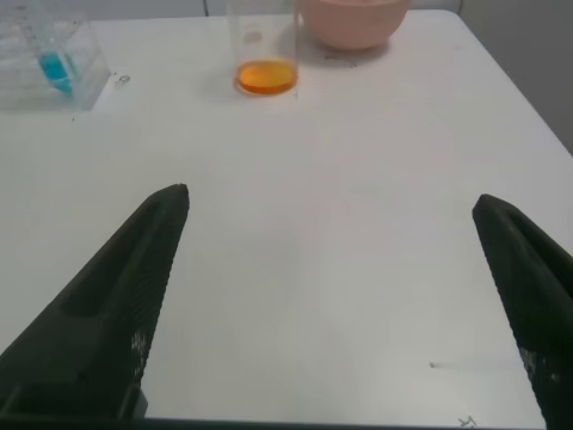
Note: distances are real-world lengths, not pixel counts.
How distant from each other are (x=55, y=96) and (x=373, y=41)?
0.373 metres

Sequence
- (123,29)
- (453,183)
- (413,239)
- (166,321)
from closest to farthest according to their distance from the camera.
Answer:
(166,321) < (413,239) < (453,183) < (123,29)

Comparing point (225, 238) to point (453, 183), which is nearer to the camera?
point (225, 238)

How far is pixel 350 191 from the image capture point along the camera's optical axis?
33.2cm

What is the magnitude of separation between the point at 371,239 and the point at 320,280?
5.5 centimetres

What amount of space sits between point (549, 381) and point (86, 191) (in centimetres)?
35.6

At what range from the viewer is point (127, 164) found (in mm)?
369

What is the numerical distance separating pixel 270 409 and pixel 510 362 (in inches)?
5.67

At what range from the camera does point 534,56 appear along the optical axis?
0.668 m

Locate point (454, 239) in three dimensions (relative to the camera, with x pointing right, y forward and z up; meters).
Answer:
(0.129, 0.292, -0.019)

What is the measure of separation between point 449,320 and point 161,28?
0.555 meters

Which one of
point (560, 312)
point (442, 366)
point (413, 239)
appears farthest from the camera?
point (413, 239)

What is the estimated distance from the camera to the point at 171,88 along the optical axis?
45.9cm

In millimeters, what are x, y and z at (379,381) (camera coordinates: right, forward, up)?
(54, 221, -96)

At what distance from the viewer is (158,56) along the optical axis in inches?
20.23

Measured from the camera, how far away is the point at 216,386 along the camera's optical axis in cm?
22.4

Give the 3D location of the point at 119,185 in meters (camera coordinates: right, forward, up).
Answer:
(-0.148, 0.349, 0.026)

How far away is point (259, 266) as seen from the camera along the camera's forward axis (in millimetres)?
283

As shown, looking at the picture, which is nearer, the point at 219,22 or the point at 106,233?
the point at 106,233

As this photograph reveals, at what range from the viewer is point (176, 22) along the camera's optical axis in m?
0.589

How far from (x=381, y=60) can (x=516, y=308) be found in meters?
0.455

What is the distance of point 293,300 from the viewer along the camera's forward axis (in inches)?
10.33

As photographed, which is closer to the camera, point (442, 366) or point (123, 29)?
point (442, 366)
